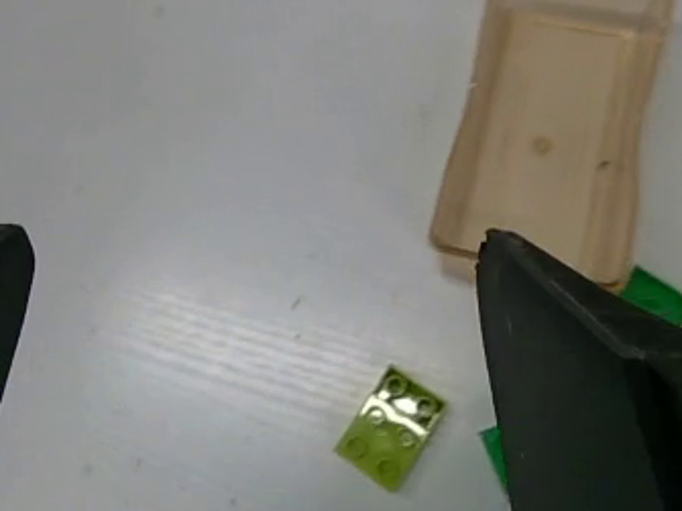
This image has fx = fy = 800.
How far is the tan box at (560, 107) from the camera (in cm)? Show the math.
Actual size: about 8.8 cm
Opposite edges: (469, 92), (644, 121)
Size in pixels = sqrt((644 - 469)^2 + (121 - 92)^2) = 177 px
Depth = focal length * actual size / size in pixels = 800 * 8.8 / 177 = 39.8 cm
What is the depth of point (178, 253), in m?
0.427
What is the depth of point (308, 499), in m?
0.373
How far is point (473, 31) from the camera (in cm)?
43.7
